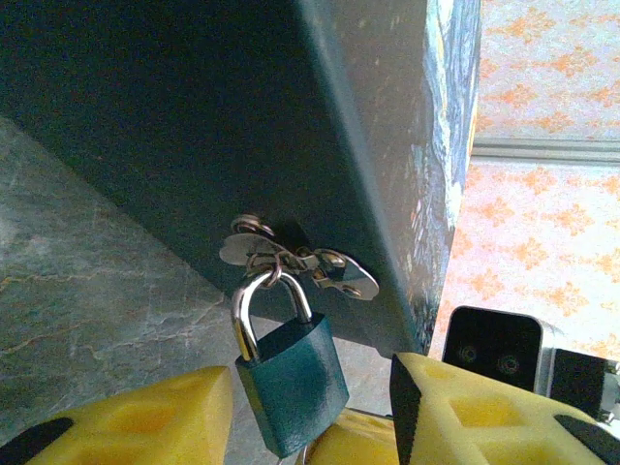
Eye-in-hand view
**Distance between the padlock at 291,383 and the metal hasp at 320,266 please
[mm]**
roughly 28 mm

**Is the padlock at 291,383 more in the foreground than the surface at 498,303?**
yes

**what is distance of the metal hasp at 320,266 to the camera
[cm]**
roughly 8.6 cm

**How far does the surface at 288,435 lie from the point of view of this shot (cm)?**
roughly 8.8 cm

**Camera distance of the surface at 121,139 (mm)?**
roughly 71 mm

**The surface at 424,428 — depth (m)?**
roughly 0.068 m

